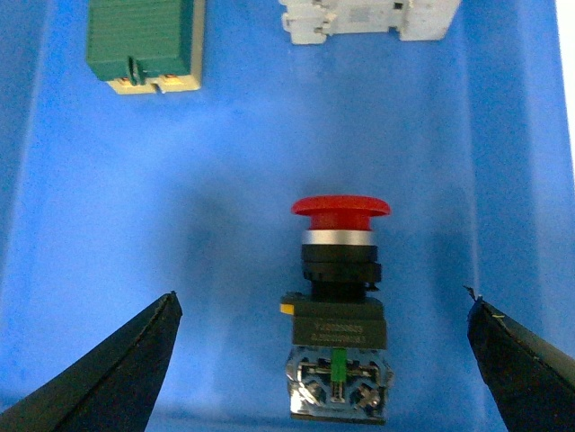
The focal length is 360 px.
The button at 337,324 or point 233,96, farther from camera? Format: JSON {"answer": "point 233,96"}
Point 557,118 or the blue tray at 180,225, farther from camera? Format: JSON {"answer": "blue tray at 180,225"}
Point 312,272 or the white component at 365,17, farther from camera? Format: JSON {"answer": "white component at 365,17"}
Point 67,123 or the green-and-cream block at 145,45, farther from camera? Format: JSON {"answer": "point 67,123"}
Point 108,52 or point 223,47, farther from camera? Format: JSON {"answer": "point 223,47"}
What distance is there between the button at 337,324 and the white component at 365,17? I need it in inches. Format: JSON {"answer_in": 5.7}
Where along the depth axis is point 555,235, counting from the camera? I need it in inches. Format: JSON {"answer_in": 4.9}
